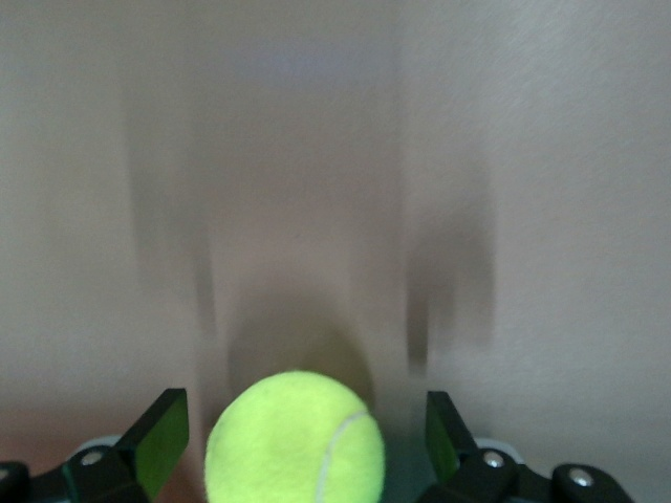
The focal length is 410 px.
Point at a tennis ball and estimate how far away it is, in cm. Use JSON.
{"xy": [297, 440], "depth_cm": 14.0}
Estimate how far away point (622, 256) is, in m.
0.144
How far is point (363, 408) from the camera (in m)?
0.154
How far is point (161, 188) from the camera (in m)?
0.179
